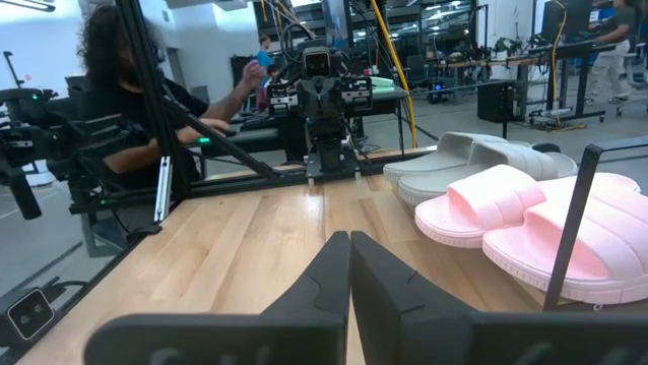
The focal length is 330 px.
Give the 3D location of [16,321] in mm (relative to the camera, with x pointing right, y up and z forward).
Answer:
(-328, -149, 345)

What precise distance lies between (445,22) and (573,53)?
160.3 centimetres

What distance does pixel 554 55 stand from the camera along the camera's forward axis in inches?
141.31

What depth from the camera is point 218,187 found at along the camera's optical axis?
769 millimetres

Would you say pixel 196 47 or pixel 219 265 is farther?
pixel 196 47

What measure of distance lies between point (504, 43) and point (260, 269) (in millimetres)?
4838

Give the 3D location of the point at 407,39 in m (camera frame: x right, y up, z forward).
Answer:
(1.160, 1.981, 4.549)

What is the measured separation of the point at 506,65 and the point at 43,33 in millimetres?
5475

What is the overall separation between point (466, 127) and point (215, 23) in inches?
136.91

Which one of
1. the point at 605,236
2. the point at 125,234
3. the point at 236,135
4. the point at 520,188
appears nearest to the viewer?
the point at 605,236

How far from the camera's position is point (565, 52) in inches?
140.65

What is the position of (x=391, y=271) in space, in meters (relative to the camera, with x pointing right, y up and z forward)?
(0.016, -0.021, 0.076)

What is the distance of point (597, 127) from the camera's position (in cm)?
339.9

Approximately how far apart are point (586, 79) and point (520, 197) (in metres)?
4.462

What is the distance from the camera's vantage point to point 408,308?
6.1cm

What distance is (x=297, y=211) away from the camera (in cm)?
61.5

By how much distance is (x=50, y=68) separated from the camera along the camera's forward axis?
380.6 centimetres

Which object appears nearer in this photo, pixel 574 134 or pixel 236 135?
pixel 236 135

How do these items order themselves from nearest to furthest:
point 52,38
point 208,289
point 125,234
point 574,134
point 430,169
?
point 208,289 → point 430,169 → point 125,234 → point 574,134 → point 52,38

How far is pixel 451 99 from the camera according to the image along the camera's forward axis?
15.316 ft

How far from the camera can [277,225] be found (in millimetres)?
572

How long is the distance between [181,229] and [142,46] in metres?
0.375

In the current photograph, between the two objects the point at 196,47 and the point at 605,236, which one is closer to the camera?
the point at 605,236
